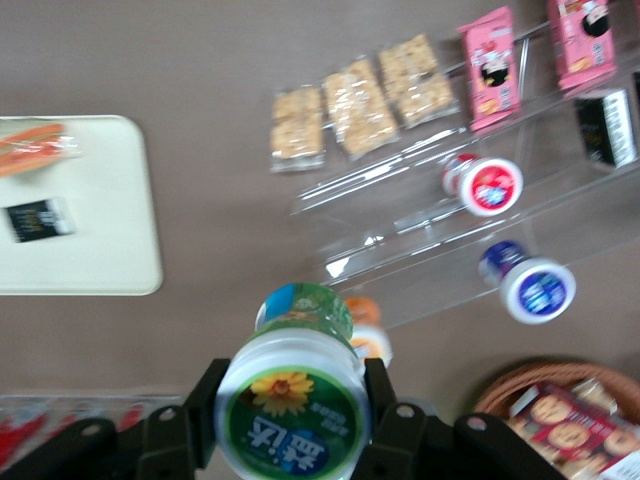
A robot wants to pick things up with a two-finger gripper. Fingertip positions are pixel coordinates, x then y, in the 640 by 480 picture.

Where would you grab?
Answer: [[465, 218], [497, 148]]

